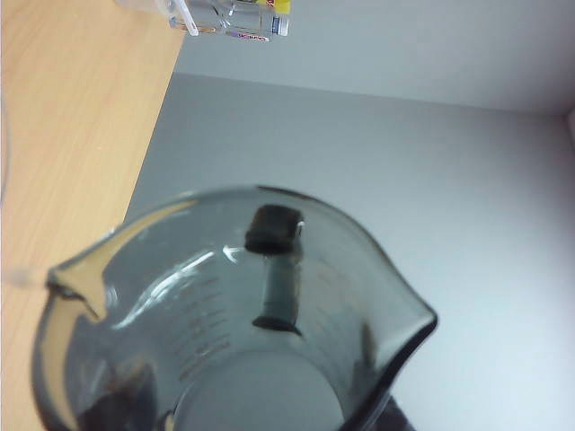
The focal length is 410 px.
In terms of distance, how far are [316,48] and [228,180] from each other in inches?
31.73

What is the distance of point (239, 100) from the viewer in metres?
2.226

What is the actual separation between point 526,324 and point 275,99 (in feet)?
5.233

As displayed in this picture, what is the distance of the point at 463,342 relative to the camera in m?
1.577

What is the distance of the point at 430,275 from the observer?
5.629 feet

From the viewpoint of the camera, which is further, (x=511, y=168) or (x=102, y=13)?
(x=511, y=168)

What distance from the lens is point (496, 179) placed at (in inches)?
77.94

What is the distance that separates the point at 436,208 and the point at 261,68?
1176mm

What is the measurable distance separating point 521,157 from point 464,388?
1186 mm

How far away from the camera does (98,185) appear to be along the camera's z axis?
0.590m

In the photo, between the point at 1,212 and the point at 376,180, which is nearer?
the point at 1,212

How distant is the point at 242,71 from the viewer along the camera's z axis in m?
2.253

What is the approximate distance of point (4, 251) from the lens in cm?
40.3

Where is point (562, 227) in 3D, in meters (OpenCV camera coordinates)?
(1.215, 0.060, 1.846)

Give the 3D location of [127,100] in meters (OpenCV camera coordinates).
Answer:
(-0.264, -0.182, 0.655)

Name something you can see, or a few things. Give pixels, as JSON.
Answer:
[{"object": "measuring cup", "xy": [242, 313]}]

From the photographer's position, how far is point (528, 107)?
85.22 inches

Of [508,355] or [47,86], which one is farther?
[508,355]
